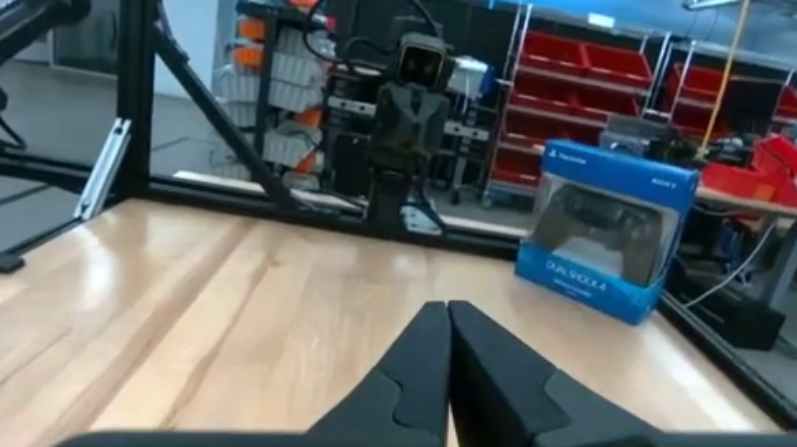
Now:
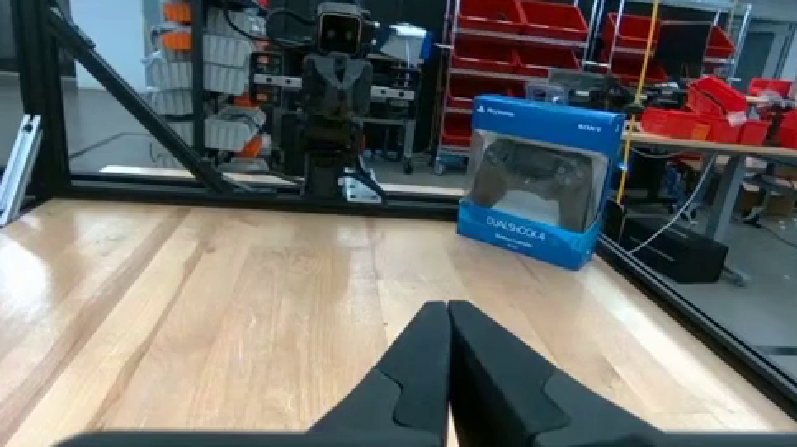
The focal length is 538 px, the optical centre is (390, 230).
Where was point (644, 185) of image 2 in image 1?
[698, 241]
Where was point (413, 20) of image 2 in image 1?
[475, 54]
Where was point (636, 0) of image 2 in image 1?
[705, 53]
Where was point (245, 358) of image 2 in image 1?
[307, 376]
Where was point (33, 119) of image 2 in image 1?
[124, 123]
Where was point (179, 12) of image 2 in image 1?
[253, 29]
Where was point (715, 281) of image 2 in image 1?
[767, 350]
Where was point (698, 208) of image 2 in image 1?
[754, 271]
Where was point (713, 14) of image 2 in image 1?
[786, 73]
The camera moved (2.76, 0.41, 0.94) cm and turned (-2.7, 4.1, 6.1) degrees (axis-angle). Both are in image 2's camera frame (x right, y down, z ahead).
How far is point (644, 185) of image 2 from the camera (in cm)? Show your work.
Same point in image 1: (698, 241)
Lens distortion: small
Without the rotation = (698, 241) rotated by (2.7, -4.1, -6.1) degrees = (647, 186)
Parallax in x = 647 - 644 = 3 px, too small to triangulate
Depth ≈ 355.0 cm
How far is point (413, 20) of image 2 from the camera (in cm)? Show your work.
Same point in image 1: (475, 54)
Lens distortion: small
Without the rotation = (475, 54) rotated by (2.7, -4.1, -6.1) degrees = (416, 21)
Parallax in x = 416 - 413 = 3 px, too small to triangulate
Depth ≈ 374.5 cm
